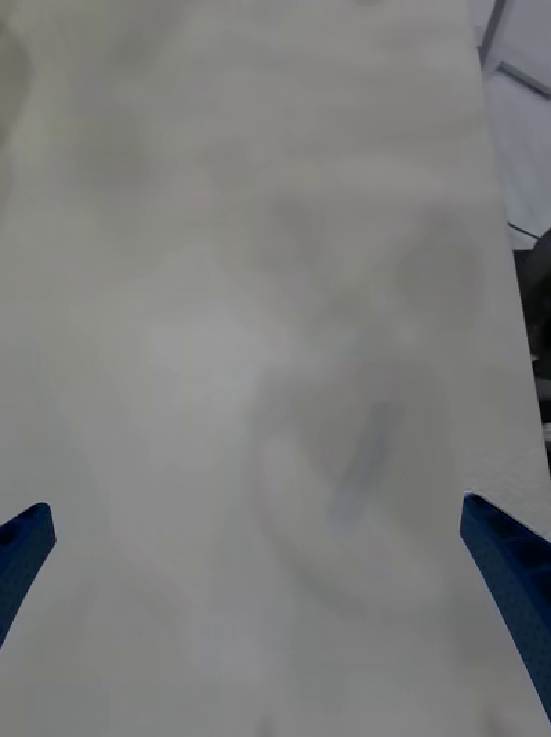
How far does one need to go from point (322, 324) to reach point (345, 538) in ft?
0.45

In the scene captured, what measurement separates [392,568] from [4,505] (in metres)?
0.24

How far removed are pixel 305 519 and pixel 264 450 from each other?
1.92 inches

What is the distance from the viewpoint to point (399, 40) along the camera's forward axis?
442 millimetres

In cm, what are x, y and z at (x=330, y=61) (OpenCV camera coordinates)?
(4.5, -25.1, 44.0)

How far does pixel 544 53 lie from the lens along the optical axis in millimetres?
1506

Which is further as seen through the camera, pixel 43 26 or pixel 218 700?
pixel 43 26

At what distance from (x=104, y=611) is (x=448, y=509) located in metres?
0.21

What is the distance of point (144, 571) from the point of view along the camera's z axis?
0.32 m

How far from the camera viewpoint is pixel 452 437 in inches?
13.14

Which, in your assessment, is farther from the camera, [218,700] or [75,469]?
[75,469]

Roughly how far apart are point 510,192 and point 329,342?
1.24 metres

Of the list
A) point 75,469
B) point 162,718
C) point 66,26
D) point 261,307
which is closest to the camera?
point 162,718

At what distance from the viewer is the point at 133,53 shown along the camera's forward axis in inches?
18.18

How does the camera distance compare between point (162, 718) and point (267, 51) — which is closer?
point (162, 718)

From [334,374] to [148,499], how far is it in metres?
0.14

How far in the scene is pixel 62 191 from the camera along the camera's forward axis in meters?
0.42

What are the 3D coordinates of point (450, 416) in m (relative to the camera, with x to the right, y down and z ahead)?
(0.108, 0.030, 0.338)

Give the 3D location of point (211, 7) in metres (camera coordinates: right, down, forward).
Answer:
(-0.056, -0.319, 0.472)

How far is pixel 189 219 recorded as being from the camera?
40.1 centimetres

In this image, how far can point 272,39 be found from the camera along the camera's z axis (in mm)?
453

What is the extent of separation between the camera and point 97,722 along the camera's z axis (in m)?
0.30

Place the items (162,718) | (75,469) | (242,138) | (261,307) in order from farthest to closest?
(242,138) → (261,307) → (75,469) → (162,718)
